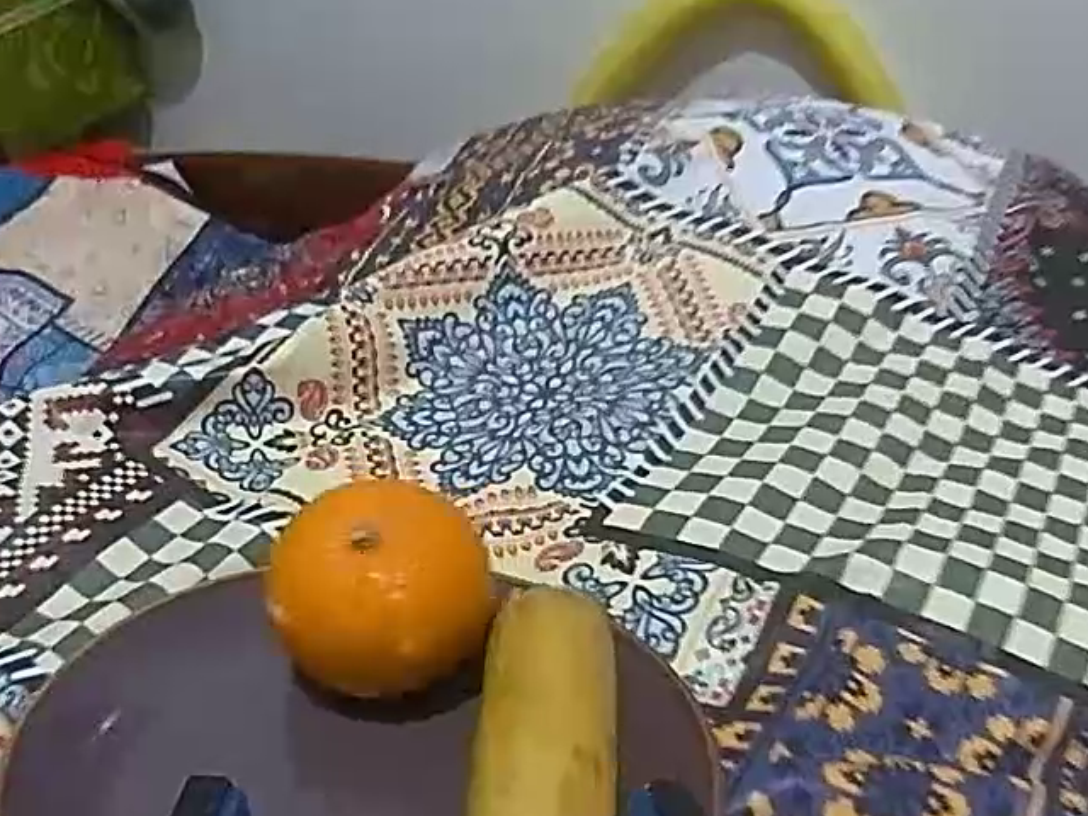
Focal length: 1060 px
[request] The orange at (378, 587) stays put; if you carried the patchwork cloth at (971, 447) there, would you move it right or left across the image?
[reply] left
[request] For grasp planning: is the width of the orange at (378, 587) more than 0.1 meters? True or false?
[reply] false
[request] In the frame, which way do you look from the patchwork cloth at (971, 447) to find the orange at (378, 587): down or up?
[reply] down
